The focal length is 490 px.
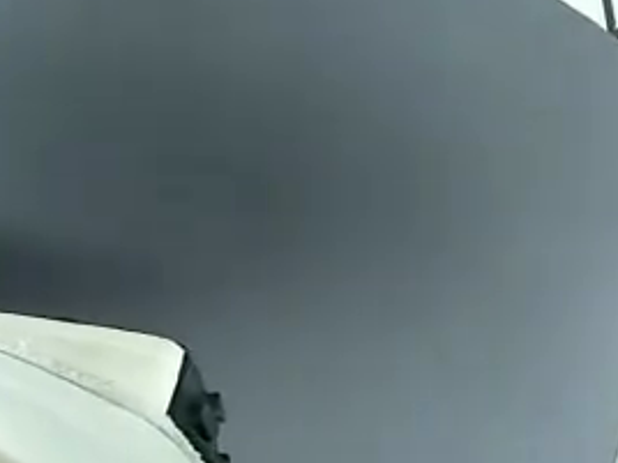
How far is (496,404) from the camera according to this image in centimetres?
39.9

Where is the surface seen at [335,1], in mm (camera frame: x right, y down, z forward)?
(29, -199, 388)

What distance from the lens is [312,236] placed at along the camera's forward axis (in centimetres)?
36.4

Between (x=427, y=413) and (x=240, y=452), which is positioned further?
(x=427, y=413)

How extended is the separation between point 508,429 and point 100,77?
459 millimetres

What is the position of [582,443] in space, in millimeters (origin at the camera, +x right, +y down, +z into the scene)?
(304, 209, 428)

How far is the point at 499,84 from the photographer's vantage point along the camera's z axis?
42.5 centimetres

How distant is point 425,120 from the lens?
1.307 feet

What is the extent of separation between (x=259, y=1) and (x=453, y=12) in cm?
18.4

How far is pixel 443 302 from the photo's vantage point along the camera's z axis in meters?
0.39

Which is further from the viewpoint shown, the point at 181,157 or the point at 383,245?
the point at 383,245

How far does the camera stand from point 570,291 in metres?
0.43

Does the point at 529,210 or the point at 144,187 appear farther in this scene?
the point at 529,210

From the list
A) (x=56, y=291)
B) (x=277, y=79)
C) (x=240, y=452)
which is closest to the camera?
(x=56, y=291)

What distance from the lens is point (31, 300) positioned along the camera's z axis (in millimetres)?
306

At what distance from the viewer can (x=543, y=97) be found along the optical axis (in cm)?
44.0

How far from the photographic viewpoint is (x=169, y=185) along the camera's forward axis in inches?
13.36

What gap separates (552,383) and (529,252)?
130 millimetres

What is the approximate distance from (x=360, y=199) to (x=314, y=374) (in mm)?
138

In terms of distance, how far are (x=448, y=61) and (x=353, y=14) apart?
93mm

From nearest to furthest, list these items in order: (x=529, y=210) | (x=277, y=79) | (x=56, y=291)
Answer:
(x=56, y=291) < (x=277, y=79) < (x=529, y=210)

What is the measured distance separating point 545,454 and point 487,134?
312 millimetres

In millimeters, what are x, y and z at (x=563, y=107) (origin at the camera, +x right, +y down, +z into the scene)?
(267, -135, 447)
